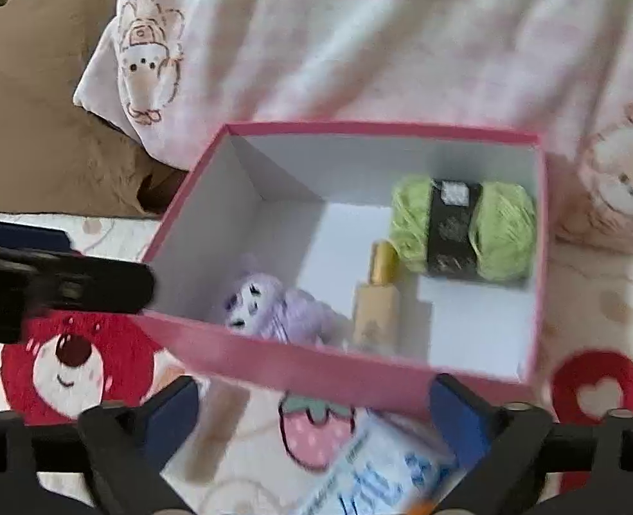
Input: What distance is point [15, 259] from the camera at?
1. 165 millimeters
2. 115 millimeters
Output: 2. 115 millimeters
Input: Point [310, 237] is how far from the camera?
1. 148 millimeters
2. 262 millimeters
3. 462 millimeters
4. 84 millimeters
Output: 3. 462 millimeters
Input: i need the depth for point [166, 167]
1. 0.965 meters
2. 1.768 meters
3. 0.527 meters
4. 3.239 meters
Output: 3. 0.527 meters
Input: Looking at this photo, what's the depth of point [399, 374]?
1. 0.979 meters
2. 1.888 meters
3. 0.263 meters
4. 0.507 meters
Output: 3. 0.263 meters
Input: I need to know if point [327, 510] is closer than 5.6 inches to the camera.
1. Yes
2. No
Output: 2. No
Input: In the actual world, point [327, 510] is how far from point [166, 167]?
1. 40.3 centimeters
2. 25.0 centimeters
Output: 1. 40.3 centimeters
